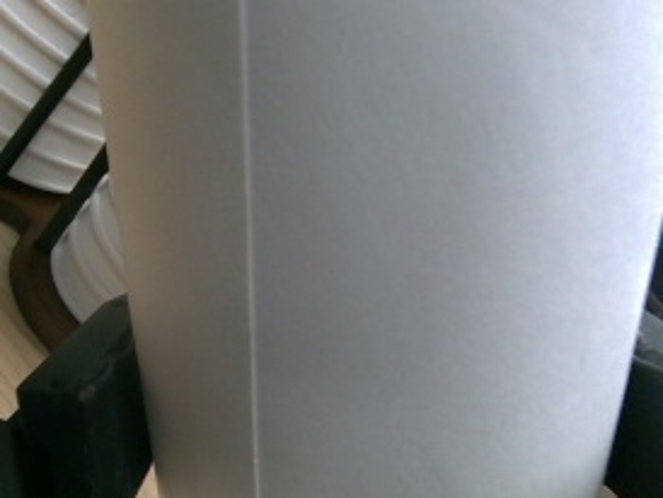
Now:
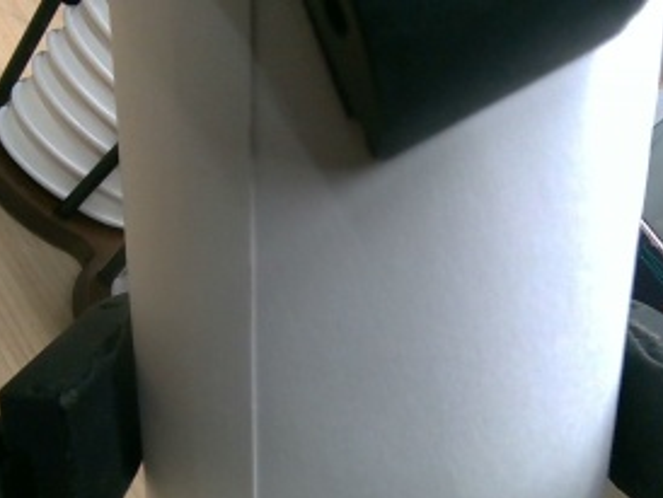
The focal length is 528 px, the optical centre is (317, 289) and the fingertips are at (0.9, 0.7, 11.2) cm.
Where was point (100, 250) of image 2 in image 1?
[35, 217]
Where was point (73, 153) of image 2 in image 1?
out of view
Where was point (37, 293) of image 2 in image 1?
out of view
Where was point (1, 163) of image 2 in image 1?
out of view
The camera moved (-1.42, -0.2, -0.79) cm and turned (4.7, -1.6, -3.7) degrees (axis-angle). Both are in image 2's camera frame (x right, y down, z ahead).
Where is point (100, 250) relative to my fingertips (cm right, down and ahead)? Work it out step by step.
Same point in image 1: (35, 217)
Lens distortion: small
With the camera's turn undone = (35, 217) rotated by (-4.7, 1.6, 3.7) degrees = (60, 244)
Disparity in x = 60 - 100 = -40 px
Pixels from centre = 60 - 317 = -257 px
Depth = (focal length * move right - pixels from centre * move ahead) / disparity = (528 * (-1.42) - (-257) * (-0.79)) / (-40) = (-749.76 - 203.03) / (-40) = -952.79 / (-40) = 23.8 cm
Right of the camera = (x - centre x) * depth / focal length = (100 - 317) * 23.8 / 528 = -9.8 cm
Down from the camera = (y - centre y) * depth / focal length = (250 - 289) * 23.8 / 528 = -1.8 cm
Offset = (right, down, depth) - fingertips = (-9.8, -1.8, 23.8) - (0.9, 0.7, 11.2) = (-10.7, -2.5, 12.6) cm
Would closing now pinch that exact spot? no
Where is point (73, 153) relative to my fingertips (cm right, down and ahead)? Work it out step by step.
Same point in image 1: out of view, so can't triangulate
Depth ~ 22.4 cm
Right of the camera = (x - centre x) * depth / focal length = (73 - 317) * 22.4 / 528 = -10.4 cm
Down from the camera = (y - centre y) * depth / focal length = (153 - 289) * 22.4 / 528 = -5.8 cm
Offset = (right, down, depth) - fingertips = (-10.4, -5.8, 22.4) - (0.9, 0.7, 11.2) = (-11.3, -6.5, 11.2) cm
Would closing now pinch that exact spot? no
